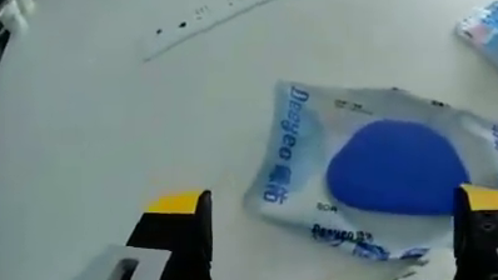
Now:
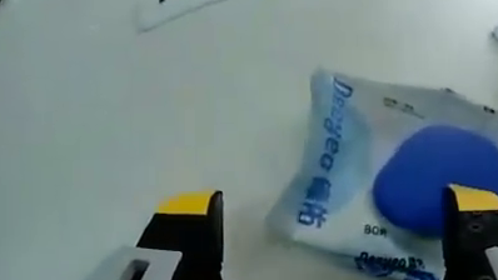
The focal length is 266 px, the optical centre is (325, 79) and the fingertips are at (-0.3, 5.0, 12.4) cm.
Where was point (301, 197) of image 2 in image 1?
[266, 180]
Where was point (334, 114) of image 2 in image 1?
[291, 116]
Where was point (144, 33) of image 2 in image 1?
[143, 63]
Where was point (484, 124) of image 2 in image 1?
[432, 116]
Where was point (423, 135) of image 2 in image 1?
[371, 129]
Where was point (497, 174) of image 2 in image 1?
[446, 162]
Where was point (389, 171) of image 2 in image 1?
[340, 160]
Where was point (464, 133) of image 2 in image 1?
[411, 125]
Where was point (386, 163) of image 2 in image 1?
[337, 153]
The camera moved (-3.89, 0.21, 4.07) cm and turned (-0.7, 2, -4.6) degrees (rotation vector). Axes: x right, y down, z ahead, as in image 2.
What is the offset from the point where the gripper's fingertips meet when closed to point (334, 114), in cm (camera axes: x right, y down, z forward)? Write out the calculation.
Match in image 1: (291, 116)
Lens distortion: small
Without the rotation = (291, 116) rotated by (0.7, -2, 4.6) degrees = (279, 110)
Parallax in x = 279 − 334 = -55 px
Pixels from centre = 279 − 325 = -46 px
Depth = (focal length × move right − pixels from centre × move ahead) ÷ parallax = (266 × (-3.89) − (-46) × 4.07) ÷ (-55) = (-1034.74 − (-187.22)) ÷ (-55) = -847.52 ÷ (-55) = 15.4 cm
Right of the camera = (x − centre x) × depth ÷ focal length = (334 − 325) × 15.4 ÷ 266 = 0.5 cm
Down from the camera = (y − centre y) × depth ÷ focal length = (114 − 79) × 15.4 ÷ 266 = 2.0 cm
Offset = (right, down, depth) − fingertips = (0.5, 2.0, 15.4) − (-0.3, 5.0, 12.4) = (0.8, -3.0, 3.0) cm
If I closed now, would that point be between the fingertips? no
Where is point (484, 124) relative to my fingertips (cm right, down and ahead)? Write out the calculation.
Match in image 1: (432, 116)
Lens distortion: too large to triangulate
Depth ≈ 17.2 cm
Right of the camera ≈ 12.0 cm
Down from the camera ≈ 3.3 cm
Offset = (right, down, depth) − fingertips = (12.0, 3.3, 17.2) − (-0.3, 5.0, 12.4) = (12.3, -1.7, 4.8) cm
If I closed now, would that point be between the fingertips? no
